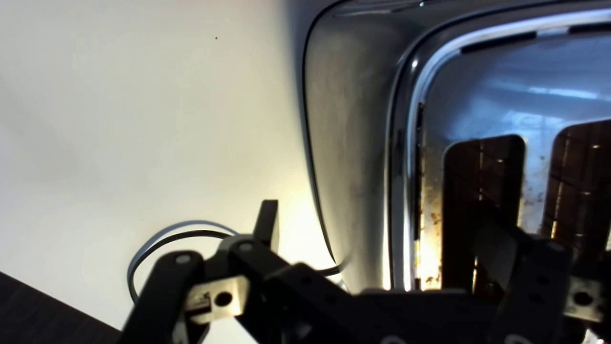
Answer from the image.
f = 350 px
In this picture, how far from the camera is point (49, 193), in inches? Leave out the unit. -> 12.9
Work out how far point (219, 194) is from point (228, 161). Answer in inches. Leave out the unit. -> 1.4
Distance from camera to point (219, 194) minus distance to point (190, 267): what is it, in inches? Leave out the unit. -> 9.4
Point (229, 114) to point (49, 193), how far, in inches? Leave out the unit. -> 7.3
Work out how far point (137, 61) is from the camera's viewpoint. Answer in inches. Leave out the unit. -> 11.4
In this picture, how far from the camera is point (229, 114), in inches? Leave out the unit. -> 12.3
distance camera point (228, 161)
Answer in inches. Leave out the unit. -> 13.0
